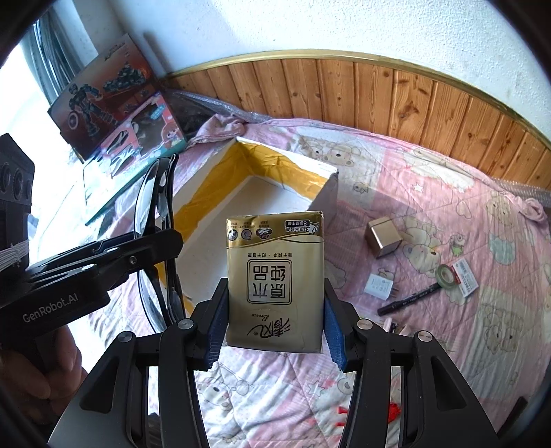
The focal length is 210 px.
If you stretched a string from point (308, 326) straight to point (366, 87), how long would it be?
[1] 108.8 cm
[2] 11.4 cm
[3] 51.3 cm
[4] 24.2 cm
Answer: 3
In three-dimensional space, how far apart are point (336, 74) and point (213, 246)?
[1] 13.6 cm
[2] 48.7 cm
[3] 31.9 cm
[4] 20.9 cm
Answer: 2
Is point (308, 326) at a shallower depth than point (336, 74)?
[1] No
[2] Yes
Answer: 2
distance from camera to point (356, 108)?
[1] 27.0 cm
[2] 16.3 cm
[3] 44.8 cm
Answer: 3
